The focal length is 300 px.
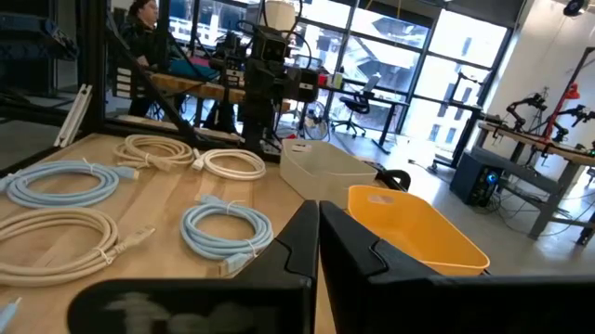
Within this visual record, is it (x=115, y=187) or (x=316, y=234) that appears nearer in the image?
(x=316, y=234)

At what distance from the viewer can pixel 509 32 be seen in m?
4.229

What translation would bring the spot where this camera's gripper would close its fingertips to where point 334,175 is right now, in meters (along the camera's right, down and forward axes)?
(0.059, 0.001, 0.436)

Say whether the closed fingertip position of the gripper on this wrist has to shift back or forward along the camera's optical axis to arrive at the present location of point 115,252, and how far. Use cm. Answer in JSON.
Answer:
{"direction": "forward", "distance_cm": 23.6}

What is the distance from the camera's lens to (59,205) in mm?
410

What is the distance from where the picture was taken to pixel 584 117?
3.202 m

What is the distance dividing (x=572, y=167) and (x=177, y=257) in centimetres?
351.0

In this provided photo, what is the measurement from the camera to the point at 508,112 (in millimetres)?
3674

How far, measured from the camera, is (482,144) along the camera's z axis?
3549mm

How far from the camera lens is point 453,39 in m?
4.330

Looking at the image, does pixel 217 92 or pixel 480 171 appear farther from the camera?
pixel 480 171

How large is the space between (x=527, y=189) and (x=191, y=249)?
3.910 meters

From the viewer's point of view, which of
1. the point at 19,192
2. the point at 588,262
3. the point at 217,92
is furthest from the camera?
the point at 588,262

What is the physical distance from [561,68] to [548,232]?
6.774 ft

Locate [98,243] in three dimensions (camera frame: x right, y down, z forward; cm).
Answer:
(-24.1, 9.6, 36.4)

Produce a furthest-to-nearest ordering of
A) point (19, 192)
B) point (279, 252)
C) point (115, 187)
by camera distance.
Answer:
point (115, 187)
point (19, 192)
point (279, 252)

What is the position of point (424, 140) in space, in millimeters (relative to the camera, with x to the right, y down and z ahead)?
(2034, -384, 4763)

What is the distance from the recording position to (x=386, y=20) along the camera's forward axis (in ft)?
14.235

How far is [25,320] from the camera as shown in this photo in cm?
26.3

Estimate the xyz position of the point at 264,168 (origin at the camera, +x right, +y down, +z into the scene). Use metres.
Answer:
(-0.069, 0.008, 0.669)

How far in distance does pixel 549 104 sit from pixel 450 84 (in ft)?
4.260

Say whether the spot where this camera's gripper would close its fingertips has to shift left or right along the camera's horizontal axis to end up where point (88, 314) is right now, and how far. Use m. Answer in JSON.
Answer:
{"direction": "left", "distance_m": 0.034}

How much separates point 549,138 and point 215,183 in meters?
3.952

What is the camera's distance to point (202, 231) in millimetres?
403

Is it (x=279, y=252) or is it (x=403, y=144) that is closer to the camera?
(x=279, y=252)

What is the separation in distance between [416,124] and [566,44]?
195.1 cm

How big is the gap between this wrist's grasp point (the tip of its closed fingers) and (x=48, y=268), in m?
0.333
